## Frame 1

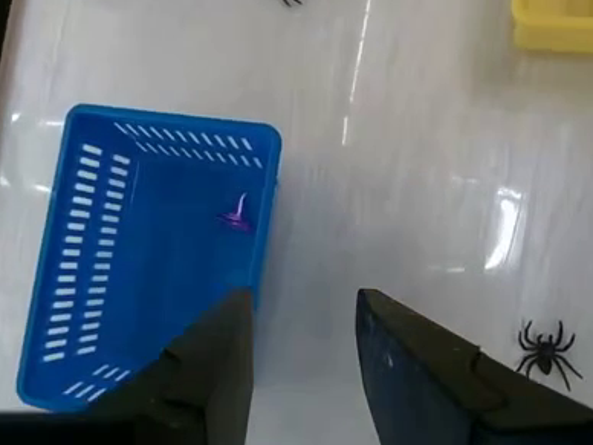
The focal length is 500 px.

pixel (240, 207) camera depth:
27.8 cm
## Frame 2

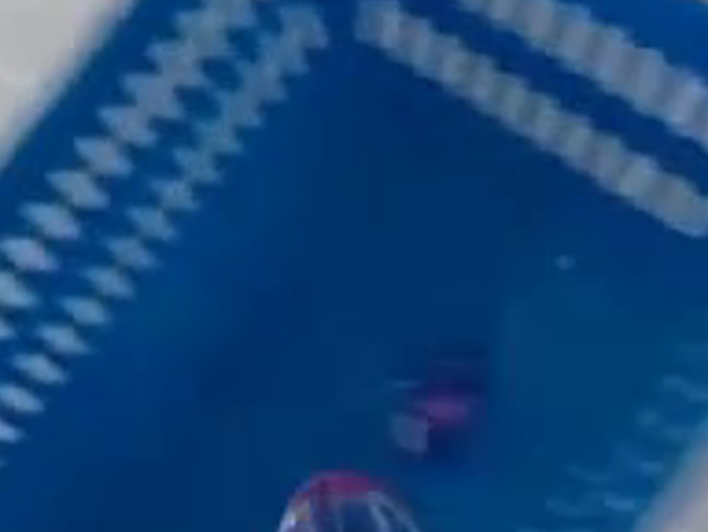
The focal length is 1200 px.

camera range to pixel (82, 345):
23.0 cm
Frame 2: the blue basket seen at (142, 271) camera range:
23.5 cm
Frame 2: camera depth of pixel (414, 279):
23.8 cm
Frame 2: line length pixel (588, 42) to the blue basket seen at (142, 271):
9.2 cm
